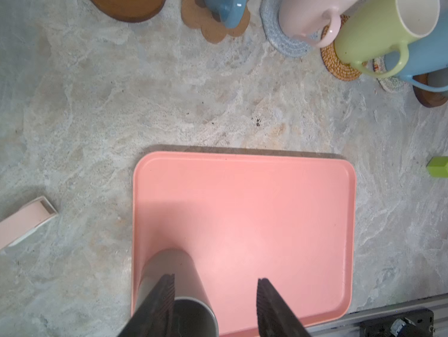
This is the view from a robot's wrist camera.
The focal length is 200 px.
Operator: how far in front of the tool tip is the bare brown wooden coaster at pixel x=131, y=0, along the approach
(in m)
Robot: 0.261 m.
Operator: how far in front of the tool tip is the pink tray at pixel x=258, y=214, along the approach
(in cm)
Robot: 19.0 cm.
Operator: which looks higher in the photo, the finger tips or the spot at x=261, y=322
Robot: The finger tips.
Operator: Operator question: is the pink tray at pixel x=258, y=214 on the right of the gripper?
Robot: Yep.
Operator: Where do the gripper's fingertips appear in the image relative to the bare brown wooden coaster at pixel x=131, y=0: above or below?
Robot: Below.
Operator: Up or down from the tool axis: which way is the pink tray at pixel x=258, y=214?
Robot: Down.
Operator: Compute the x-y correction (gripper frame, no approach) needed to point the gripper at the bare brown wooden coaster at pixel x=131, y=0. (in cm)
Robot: Left: 11.3 cm and up: 15.0 cm.
